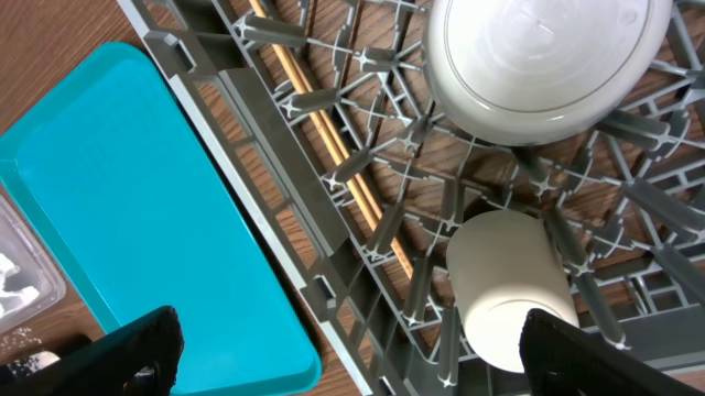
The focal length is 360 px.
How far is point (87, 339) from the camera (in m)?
0.526
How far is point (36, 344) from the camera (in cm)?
57.5
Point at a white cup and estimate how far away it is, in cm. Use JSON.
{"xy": [508, 275], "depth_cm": 18.7}
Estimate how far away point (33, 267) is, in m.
0.494
